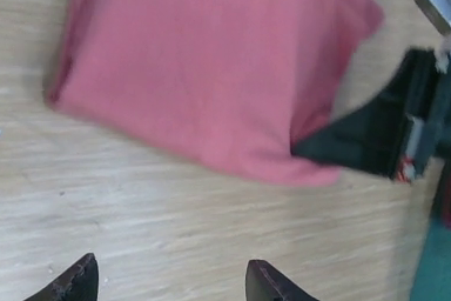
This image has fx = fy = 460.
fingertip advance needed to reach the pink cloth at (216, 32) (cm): 25.0
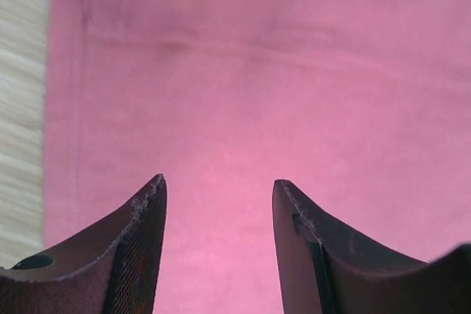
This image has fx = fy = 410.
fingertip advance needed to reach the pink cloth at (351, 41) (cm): 9.9
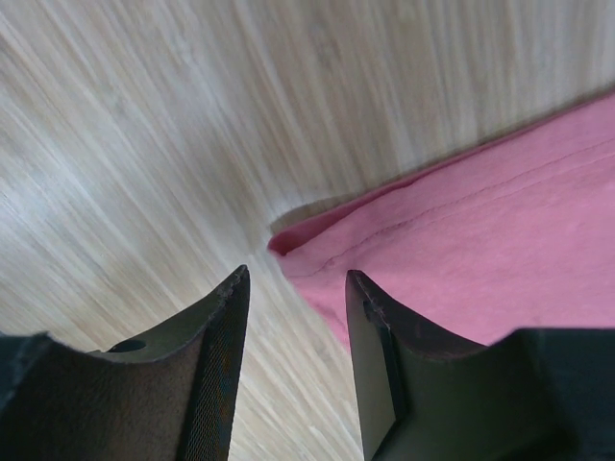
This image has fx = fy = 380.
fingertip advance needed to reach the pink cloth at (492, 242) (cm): 1.0
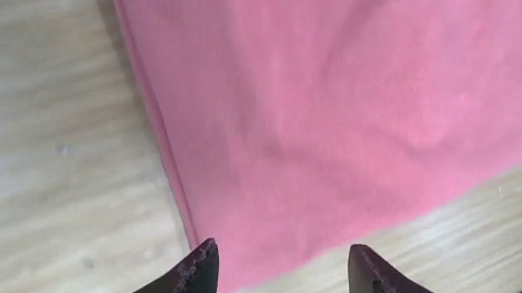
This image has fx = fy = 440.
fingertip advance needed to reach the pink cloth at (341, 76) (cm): 8.1
